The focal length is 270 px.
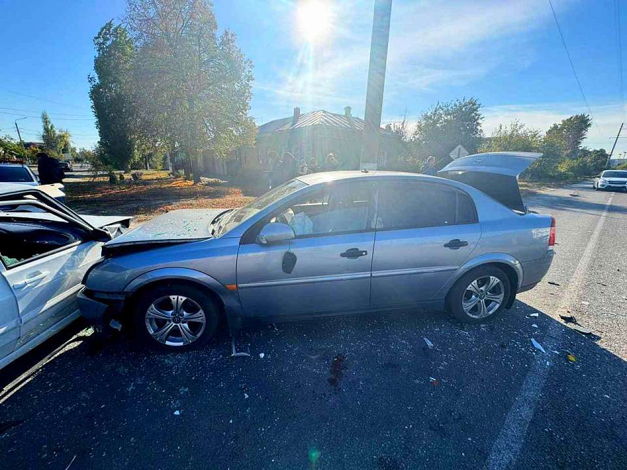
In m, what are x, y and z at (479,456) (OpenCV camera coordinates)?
(1.04, 1.39, 1.69)

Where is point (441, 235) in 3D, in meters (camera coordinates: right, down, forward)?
(1.30, 0.00, 2.71)

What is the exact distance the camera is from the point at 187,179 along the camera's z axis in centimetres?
2177

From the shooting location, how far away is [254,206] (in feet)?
9.79

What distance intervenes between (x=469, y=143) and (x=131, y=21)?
3054 cm

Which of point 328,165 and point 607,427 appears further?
point 328,165

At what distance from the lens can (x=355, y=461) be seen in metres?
1.66

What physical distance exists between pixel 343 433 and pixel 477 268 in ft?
7.02

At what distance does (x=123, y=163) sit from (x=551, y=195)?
31.4m

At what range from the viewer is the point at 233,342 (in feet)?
8.79

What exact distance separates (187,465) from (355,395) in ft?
3.96

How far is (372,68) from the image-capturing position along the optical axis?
20.0 ft

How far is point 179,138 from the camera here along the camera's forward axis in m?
15.8

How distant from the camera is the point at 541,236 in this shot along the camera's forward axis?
297 centimetres

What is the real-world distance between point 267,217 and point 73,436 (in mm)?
2019

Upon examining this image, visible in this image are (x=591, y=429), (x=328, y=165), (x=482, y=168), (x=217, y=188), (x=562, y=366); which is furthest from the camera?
(x=217, y=188)

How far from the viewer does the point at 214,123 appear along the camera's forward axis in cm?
1609

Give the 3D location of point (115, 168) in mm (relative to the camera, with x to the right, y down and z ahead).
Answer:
(-17622, -5893, 23844)

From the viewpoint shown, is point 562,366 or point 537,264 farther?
point 537,264

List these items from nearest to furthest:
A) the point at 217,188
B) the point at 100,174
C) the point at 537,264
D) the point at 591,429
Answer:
the point at 591,429 < the point at 537,264 < the point at 217,188 < the point at 100,174

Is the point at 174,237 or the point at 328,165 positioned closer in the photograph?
the point at 174,237

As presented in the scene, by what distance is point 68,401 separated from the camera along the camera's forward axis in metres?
2.02

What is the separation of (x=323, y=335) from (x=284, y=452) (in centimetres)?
120
